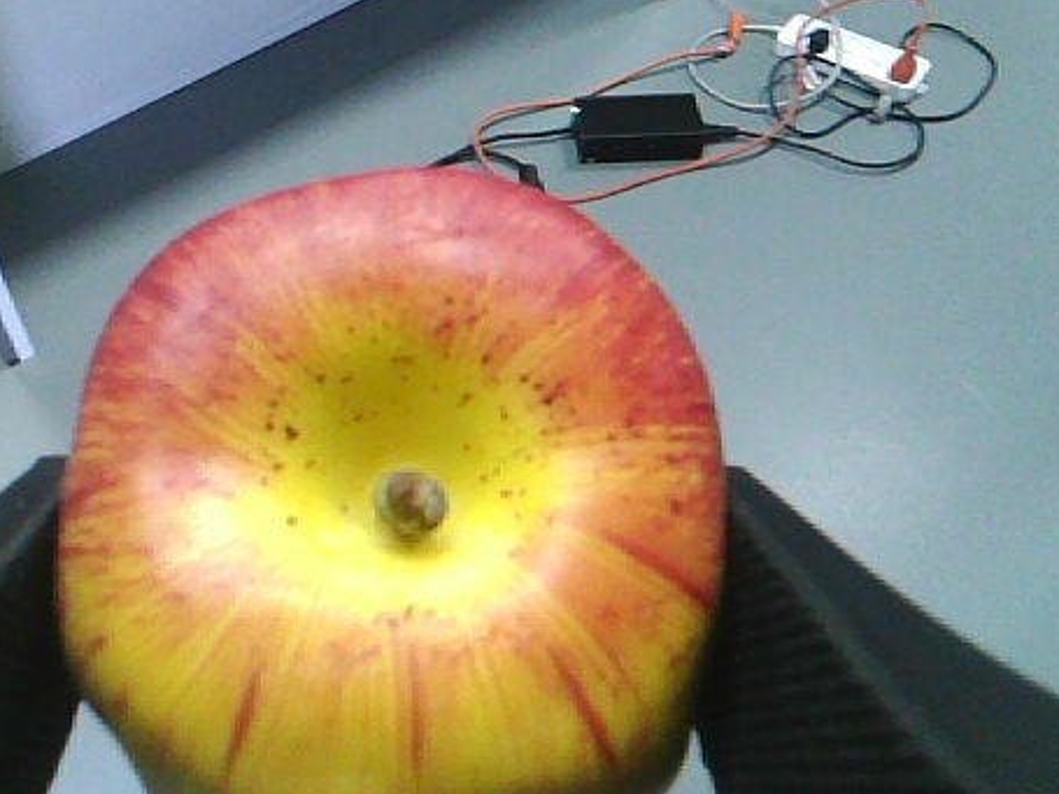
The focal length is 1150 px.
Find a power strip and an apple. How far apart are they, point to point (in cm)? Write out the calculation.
Power strip: pixel (869, 59), depth ~ 171.0 cm
Apple: pixel (392, 532), depth ~ 10.1 cm
Gap in the image plane ~ 77.0 cm
Depth gap = 171.0 - 10.1 = 160.9 cm
Straight-line distance = sqrt(gap in the image plane**2 + depth gap**2) = sqrt(77.0**2 + 160.9**2) = 178.4 cm
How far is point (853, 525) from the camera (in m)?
1.251
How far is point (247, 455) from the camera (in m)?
0.173
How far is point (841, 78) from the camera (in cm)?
171.7
